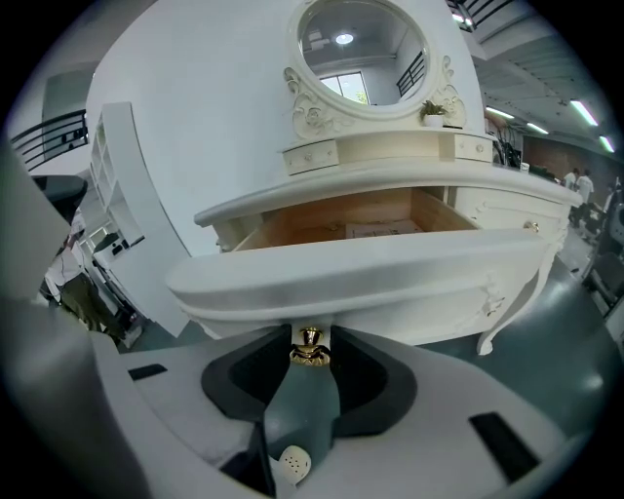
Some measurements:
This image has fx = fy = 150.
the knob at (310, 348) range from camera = 0.10 meters
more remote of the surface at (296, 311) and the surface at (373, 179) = the surface at (373, 179)
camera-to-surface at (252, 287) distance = 0.10 meters
